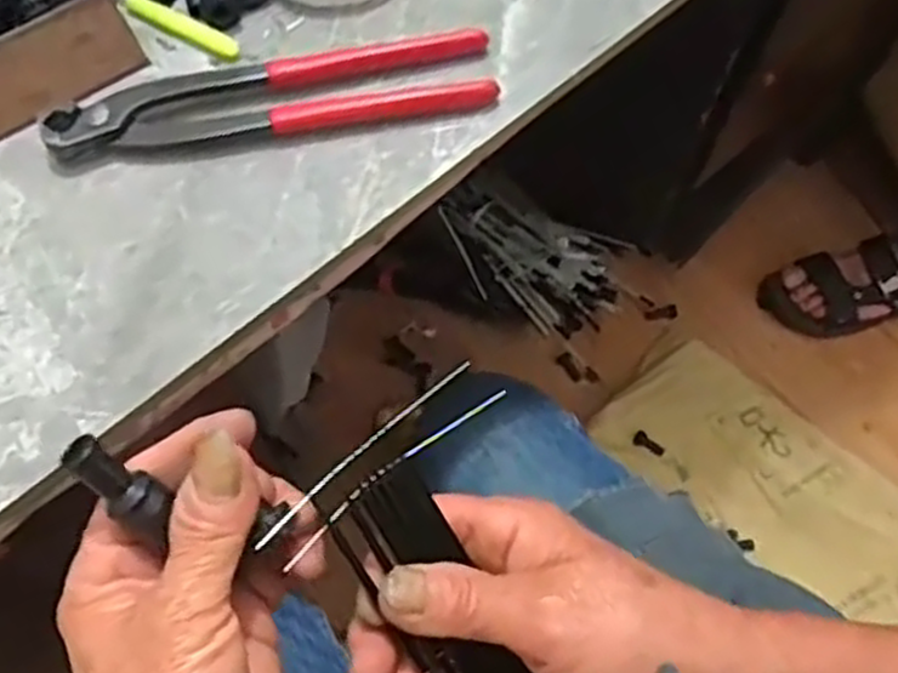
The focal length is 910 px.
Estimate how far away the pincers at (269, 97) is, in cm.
40.4
